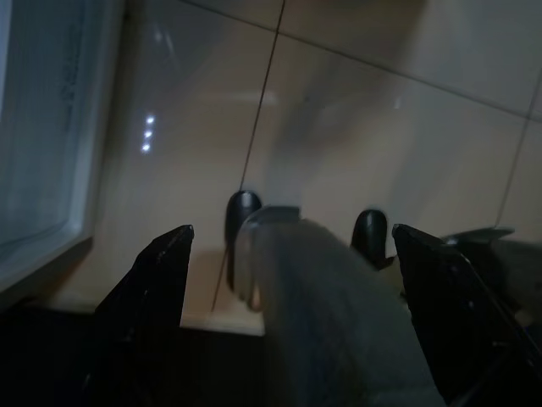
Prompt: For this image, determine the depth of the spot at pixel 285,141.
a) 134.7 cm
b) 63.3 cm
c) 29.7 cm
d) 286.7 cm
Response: b) 63.3 cm

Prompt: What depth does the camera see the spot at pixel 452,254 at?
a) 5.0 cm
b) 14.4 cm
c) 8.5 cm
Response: c) 8.5 cm

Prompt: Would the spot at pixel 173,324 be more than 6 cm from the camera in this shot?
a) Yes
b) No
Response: a) Yes

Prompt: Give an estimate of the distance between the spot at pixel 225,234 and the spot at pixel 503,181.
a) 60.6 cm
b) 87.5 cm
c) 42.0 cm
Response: a) 60.6 cm

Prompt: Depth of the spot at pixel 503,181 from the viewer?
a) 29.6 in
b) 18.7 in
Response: a) 29.6 in

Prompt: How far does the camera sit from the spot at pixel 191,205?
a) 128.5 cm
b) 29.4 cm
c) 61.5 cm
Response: c) 61.5 cm

